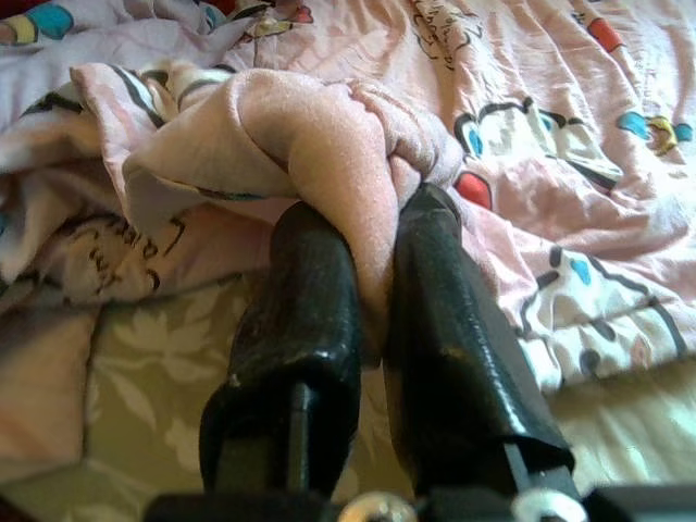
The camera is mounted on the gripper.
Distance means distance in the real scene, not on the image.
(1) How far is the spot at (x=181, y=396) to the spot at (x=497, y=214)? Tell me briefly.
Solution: I'd say 0.302 metres.
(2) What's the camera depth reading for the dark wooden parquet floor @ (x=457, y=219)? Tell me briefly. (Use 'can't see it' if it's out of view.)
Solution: can't see it
